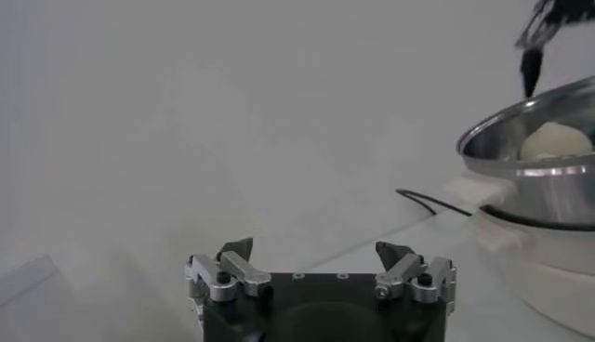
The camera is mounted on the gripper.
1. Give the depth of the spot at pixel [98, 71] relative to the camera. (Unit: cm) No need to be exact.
55
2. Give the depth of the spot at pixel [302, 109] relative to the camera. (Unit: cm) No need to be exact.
61
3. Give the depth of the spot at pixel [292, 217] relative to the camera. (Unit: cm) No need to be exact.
65
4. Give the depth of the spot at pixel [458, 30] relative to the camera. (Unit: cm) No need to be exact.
61
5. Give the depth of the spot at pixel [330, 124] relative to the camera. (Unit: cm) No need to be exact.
62
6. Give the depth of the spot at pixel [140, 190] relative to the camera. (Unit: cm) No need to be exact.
60
